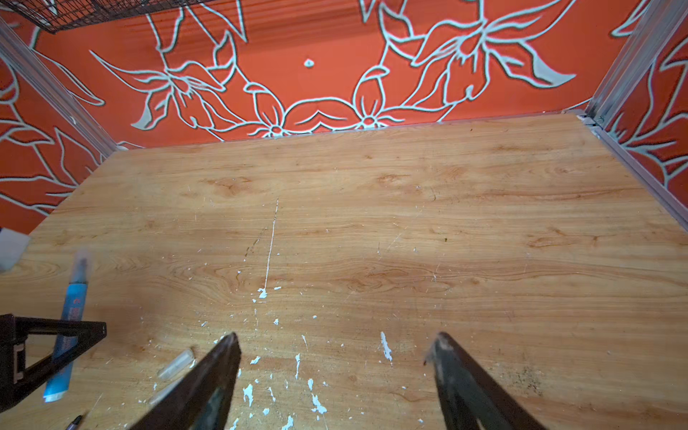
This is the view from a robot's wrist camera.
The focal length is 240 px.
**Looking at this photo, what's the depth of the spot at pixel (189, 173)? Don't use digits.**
twenty-two inches

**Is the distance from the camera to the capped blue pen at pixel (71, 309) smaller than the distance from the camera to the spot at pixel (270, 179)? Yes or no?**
yes

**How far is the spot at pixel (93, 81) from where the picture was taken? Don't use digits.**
twenty-two inches

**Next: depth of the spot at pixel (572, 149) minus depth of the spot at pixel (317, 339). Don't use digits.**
five inches

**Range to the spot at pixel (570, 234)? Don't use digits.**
thirteen inches

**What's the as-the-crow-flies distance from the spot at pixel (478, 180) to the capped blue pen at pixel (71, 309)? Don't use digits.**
twenty-two inches

